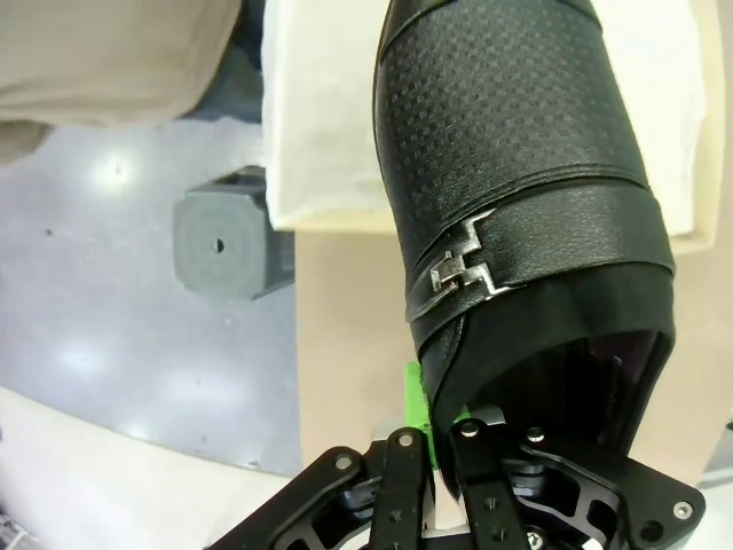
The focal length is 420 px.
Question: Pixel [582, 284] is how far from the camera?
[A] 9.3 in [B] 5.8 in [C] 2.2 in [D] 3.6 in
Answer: D

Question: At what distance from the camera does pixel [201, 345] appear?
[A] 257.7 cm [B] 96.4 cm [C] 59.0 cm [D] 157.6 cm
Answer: D

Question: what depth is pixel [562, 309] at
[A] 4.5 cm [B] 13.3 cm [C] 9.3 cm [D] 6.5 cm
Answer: C

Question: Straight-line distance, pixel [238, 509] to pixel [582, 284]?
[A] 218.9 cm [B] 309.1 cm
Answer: A

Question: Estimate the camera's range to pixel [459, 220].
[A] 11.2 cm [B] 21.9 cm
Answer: A

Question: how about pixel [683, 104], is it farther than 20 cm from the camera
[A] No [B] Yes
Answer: B

